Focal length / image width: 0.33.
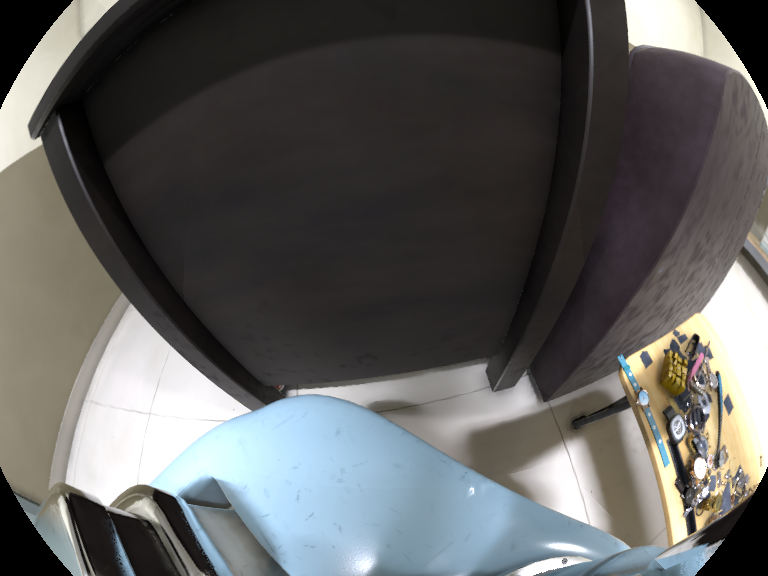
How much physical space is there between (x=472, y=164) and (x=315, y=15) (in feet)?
0.636

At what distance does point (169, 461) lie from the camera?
42.7 centimetres

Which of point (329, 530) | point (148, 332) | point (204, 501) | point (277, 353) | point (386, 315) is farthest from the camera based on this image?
point (148, 332)

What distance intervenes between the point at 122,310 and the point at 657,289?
81.92 inches

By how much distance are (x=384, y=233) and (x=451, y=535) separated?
277 millimetres

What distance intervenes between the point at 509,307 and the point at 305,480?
1.173ft

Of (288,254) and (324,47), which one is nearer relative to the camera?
(324,47)

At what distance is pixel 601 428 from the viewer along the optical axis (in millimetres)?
385

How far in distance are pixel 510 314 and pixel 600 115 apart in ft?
1.048

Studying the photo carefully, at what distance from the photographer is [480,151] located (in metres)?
0.204

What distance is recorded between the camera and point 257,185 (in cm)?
20.7

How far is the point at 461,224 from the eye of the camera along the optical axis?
0.260m

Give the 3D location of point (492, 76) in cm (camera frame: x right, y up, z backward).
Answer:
(9.3, 18.2, -15.2)

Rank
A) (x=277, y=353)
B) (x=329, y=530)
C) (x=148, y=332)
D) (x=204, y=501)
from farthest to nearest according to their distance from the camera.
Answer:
(x=148, y=332) → (x=277, y=353) → (x=204, y=501) → (x=329, y=530)

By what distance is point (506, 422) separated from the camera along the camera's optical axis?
0.468 meters

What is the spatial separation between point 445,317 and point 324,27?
0.374 meters

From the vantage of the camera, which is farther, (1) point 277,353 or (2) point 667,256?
(1) point 277,353

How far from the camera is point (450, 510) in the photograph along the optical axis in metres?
0.130

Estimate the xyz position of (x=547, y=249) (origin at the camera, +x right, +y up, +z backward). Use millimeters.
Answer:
(200, 47, -267)

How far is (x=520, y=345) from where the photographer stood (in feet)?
1.247

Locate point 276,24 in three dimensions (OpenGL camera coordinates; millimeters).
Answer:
(-83, 205, -108)

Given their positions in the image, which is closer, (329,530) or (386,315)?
(329,530)

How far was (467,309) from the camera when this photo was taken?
0.360 meters
